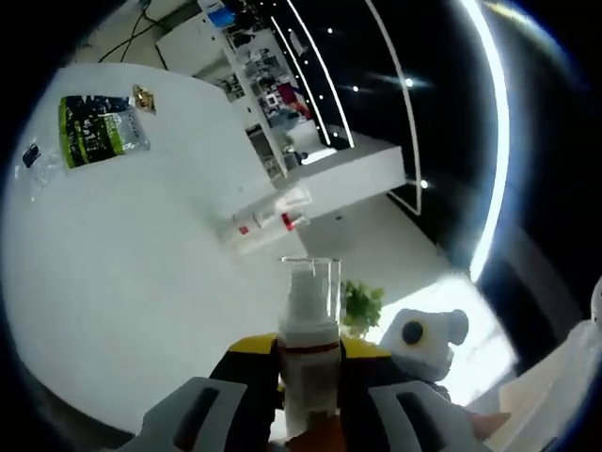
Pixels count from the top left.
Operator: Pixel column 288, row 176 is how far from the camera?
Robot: 9.3 ft
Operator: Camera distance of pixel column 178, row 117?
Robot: 1.0 ft
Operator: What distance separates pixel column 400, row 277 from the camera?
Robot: 8.8 ft
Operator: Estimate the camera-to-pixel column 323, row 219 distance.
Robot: 12.6 ft
